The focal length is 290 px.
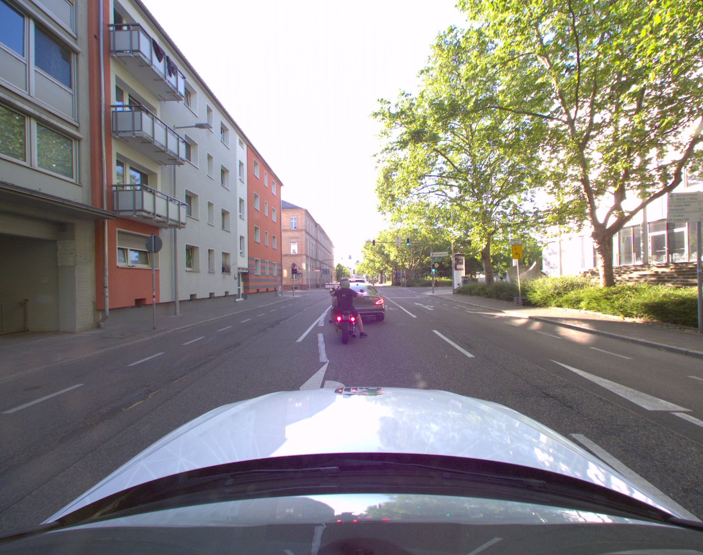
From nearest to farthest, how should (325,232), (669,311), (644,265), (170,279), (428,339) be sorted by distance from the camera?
(428,339)
(669,311)
(170,279)
(644,265)
(325,232)

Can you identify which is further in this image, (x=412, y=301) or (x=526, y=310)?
(x=412, y=301)

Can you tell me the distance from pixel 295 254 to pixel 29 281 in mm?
39756

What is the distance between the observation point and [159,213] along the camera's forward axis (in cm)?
1086

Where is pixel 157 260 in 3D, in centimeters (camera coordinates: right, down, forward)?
(-830, -71, 1237)

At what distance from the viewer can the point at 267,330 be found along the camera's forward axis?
9.38 metres

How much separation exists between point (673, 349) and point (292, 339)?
8.66m

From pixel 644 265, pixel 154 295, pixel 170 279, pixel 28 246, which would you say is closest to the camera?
pixel 28 246

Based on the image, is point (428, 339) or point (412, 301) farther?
point (412, 301)

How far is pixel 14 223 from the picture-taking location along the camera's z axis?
7.86 m

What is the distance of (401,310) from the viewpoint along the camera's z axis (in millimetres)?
14138

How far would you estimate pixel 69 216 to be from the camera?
875 cm

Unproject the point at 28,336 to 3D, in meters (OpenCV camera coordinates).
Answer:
(-9.24, 1.66, 8.29)

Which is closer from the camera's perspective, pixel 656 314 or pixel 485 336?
pixel 485 336

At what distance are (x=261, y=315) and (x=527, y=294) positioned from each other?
44.0 ft

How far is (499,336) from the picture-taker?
7.48 meters

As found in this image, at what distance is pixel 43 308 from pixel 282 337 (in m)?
7.94

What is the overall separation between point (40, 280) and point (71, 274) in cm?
116

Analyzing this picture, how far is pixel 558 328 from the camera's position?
880 cm

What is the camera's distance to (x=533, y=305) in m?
14.3

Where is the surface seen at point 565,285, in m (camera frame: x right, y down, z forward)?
(9.65, 0.37, 12.82)

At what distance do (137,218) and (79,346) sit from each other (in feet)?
16.8

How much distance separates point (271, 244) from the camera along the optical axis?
93.0 ft
